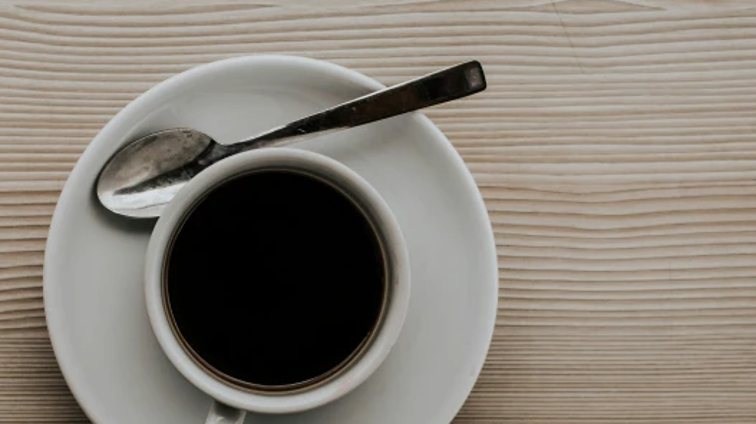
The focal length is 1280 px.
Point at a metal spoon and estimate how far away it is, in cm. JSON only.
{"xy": [197, 151], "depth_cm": 42.5}
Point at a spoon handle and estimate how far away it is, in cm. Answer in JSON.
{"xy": [378, 105], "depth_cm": 41.8}
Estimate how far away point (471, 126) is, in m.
0.466
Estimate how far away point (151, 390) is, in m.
0.427
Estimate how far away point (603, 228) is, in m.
0.467
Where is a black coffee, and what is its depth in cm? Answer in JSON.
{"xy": [276, 280], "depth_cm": 41.9}
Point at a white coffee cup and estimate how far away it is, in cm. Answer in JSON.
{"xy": [235, 393], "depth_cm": 40.2}
